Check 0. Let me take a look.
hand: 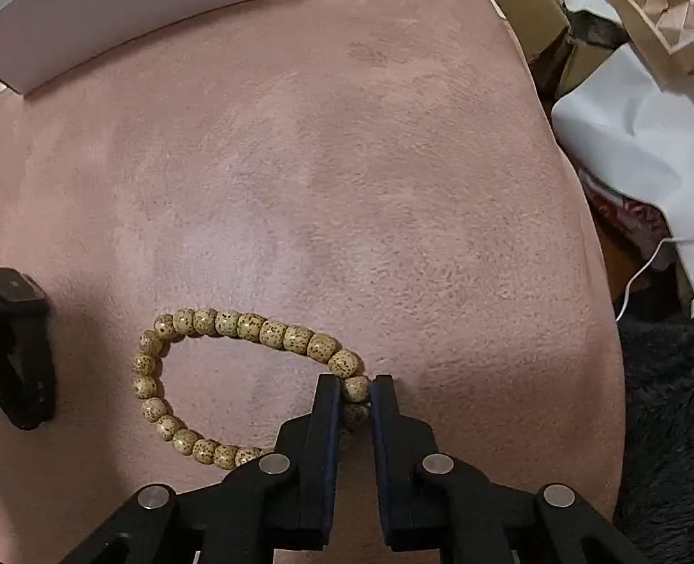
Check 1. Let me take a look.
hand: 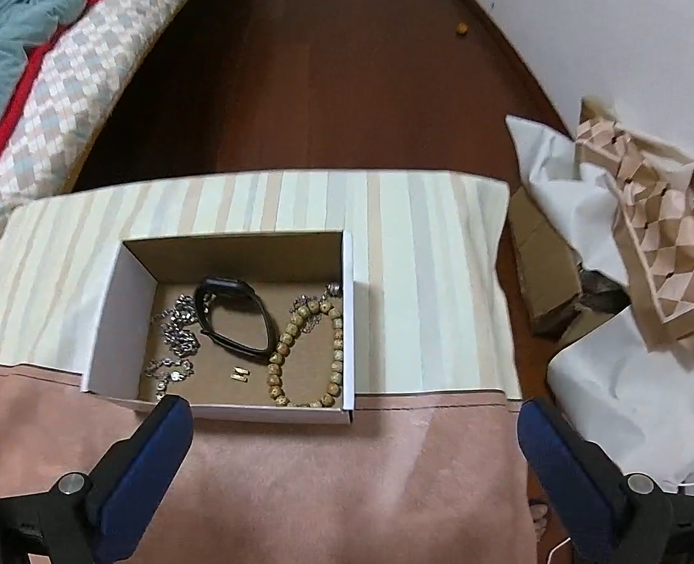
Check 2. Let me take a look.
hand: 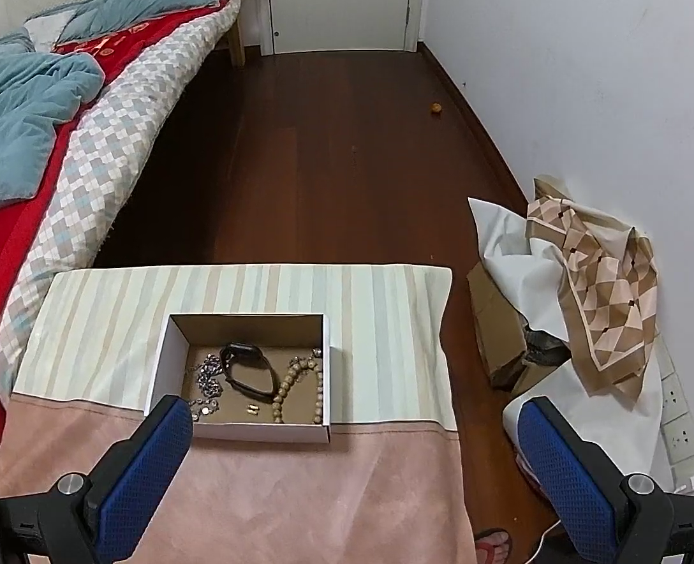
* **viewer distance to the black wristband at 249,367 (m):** 0.446
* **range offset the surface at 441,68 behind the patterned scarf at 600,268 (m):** 1.154
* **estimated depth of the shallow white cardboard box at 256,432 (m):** 0.363
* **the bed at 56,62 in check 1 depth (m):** 0.508
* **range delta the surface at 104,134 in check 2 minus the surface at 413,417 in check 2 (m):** 0.309
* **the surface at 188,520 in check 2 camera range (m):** 0.336
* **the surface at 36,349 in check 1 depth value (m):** 0.295
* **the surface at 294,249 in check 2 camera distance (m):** 1.158
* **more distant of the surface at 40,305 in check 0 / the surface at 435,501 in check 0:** surface at 40,305 in check 0
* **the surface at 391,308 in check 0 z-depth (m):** 0.135
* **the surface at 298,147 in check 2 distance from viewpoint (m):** 1.466
